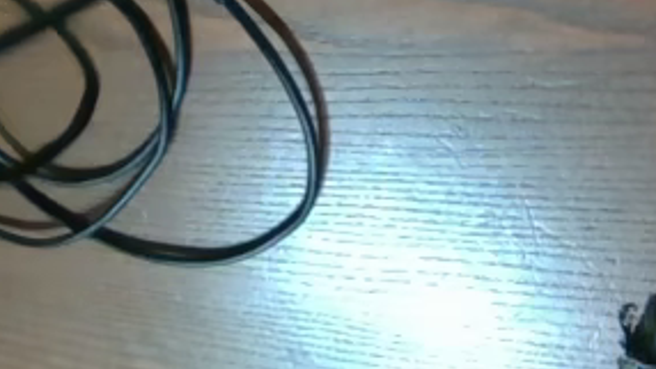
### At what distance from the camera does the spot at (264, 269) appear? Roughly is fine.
12in

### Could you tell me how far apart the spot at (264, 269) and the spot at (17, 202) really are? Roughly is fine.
5in

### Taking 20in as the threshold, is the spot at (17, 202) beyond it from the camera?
nope

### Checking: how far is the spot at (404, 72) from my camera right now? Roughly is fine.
10in

